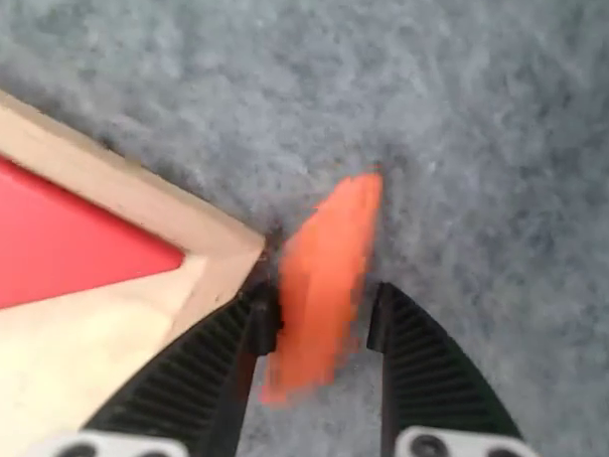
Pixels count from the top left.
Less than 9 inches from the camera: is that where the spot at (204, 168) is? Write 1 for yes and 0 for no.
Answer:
1
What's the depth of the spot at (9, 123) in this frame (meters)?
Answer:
It's 0.100 meters away.
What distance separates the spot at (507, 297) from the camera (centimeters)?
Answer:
14.1 centimeters.
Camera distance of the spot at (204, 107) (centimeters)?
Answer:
Estimated at 11.0 centimeters.
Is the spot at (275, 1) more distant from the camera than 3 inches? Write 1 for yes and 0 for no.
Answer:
1
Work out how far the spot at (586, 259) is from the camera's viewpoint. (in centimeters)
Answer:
Around 14.1 centimeters.
